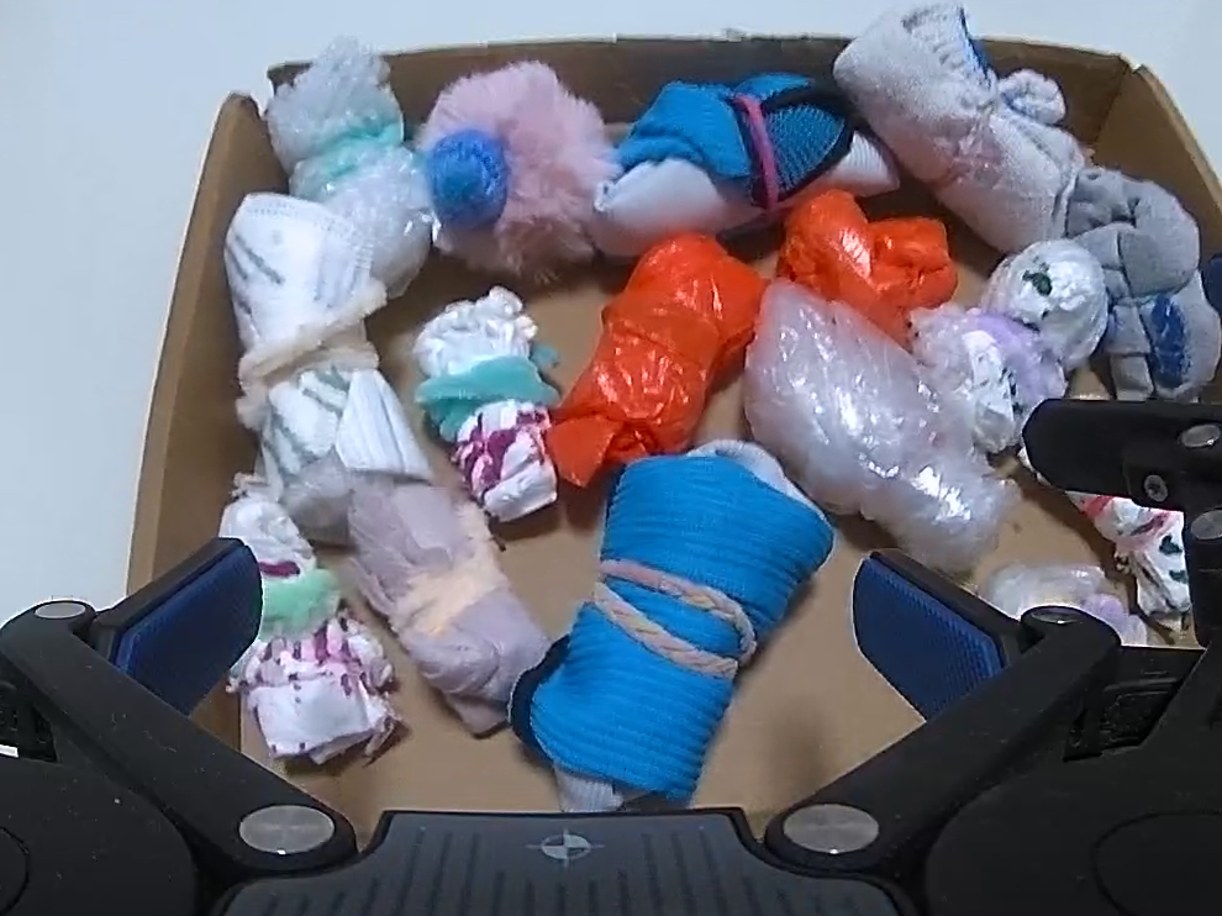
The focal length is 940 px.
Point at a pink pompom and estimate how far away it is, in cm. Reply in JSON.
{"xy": [521, 168], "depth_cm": 26.2}
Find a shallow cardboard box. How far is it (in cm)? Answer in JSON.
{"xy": [810, 709], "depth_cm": 22.1}
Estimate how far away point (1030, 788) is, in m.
0.07
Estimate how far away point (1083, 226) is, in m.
0.25
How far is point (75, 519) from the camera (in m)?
0.24
